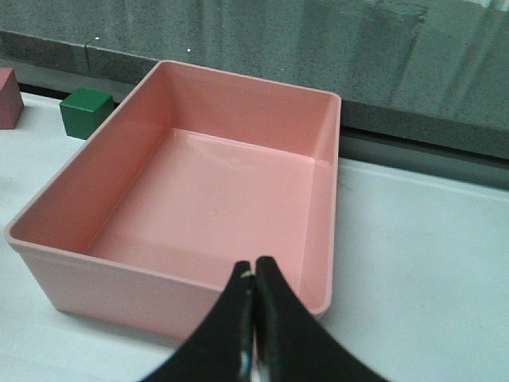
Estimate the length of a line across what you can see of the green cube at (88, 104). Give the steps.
Actual size ≈ 6.9 cm
Opposite edges: (65, 128), (102, 91)
Apparent size = √((102 − 65)² + (128 − 91)²) = 52 px
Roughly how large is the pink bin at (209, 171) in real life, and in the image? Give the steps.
Actual size ≈ 23.8 cm
Opposite edges: (55, 175), (333, 231)
Apparent size = √((333 − 55)² + (231 − 175)²) = 284 px
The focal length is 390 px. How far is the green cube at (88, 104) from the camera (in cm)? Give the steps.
Distance from the camera = focal length × actual size ÷ apparent size = 390 × 6.9 ÷ 52 = 51.8 cm
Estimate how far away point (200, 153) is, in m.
0.534
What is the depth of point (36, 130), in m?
0.535
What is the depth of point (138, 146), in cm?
47.6
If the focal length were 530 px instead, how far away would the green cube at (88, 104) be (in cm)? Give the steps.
Distance from the camera = focal length × actual size ÷ apparent size = 530 × 6.9 ÷ 52 = 70.3 cm
